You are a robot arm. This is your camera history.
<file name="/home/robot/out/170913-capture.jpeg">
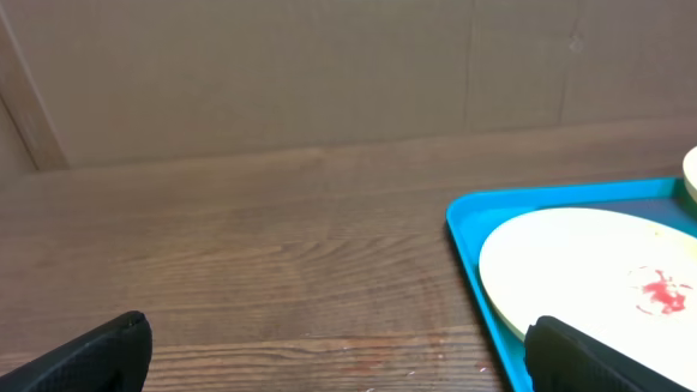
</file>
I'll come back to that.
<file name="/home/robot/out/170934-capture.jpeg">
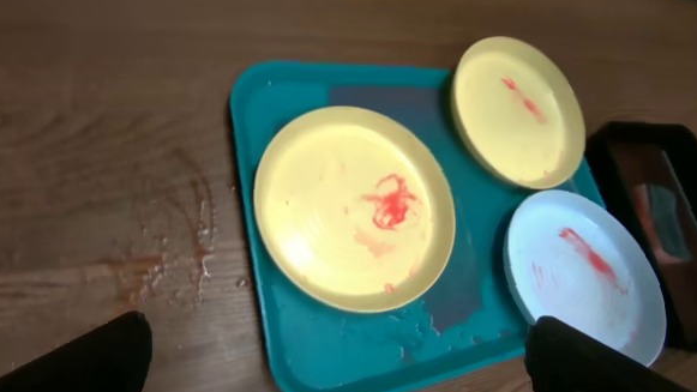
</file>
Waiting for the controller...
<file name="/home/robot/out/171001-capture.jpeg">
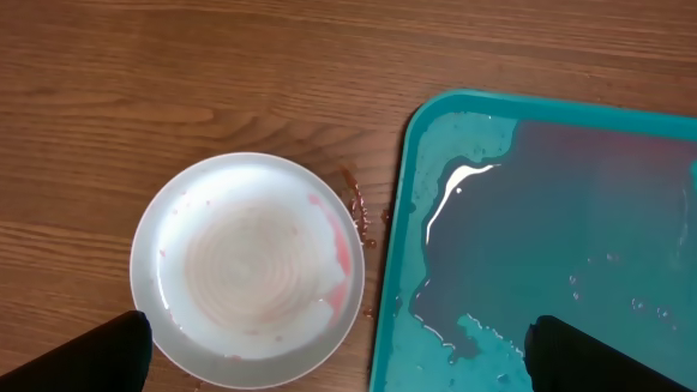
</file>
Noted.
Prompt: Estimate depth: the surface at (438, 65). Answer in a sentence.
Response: From where the picture was taken, the surface at (438, 65) is about 0.337 meters away.

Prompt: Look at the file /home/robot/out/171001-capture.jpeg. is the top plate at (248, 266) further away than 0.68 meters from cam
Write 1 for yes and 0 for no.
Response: 0

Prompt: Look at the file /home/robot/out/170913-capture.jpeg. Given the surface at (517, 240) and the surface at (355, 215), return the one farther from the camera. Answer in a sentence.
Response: Of the pair the surface at (517, 240) and the surface at (355, 215), the one farther out is the surface at (355, 215).

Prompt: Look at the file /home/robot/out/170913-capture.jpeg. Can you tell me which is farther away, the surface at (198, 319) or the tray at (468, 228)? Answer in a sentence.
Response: Comparing the surface at (198, 319) with the tray at (468, 228), the object at greater depth is the tray at (468, 228).

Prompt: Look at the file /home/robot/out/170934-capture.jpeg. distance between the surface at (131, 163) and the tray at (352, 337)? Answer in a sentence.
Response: The distance of the surface at (131, 163) from the tray at (352, 337) is about 0.225 meters.

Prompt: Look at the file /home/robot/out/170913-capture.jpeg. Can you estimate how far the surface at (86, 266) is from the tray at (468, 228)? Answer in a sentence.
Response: The 3D distance between the tray at (468, 228) and the surface at (86, 266) comes to 0.400 meters.

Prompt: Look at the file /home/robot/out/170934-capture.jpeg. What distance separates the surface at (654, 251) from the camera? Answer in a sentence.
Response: The distance from the camera to the surface at (654, 251) comes out to 0.467 meters.

